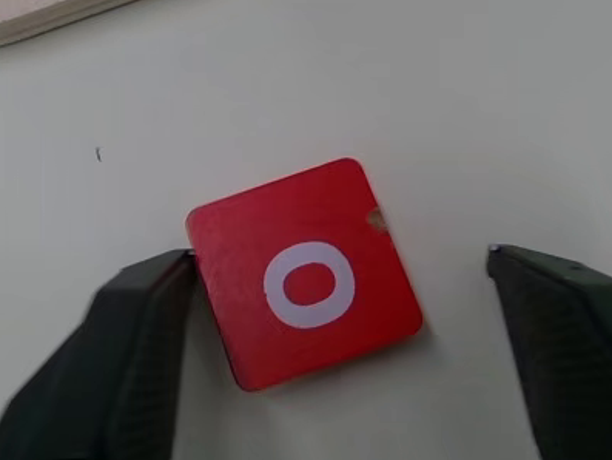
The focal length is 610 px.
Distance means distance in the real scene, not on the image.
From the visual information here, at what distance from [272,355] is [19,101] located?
0.073m

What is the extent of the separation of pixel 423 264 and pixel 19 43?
9.2cm

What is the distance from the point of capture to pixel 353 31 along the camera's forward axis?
4.81 inches

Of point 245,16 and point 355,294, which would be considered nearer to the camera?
point 355,294

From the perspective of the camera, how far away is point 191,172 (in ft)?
0.376

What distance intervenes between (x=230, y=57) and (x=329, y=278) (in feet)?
0.171

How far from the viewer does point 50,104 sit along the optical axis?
0.386 ft

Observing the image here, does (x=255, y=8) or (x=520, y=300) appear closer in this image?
(x=520, y=300)

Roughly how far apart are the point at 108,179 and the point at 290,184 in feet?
0.124

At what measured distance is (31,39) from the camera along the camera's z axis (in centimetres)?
12.1

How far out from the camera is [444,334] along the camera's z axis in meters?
0.106

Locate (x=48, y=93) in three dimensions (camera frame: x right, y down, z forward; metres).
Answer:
(-0.051, -0.027, 0.118)

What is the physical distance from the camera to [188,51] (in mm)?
121

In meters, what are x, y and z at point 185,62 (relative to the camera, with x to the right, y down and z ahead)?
(-0.024, -0.034, 0.121)

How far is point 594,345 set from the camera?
72 mm

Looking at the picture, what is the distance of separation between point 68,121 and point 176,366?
0.197ft

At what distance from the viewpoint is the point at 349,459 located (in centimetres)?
10.0

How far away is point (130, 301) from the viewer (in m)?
0.075

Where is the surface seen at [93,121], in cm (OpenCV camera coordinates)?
(-4.2, -2.1, 11.7)

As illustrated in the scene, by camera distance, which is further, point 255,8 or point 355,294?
point 255,8

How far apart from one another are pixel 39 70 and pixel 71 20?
0.039 ft
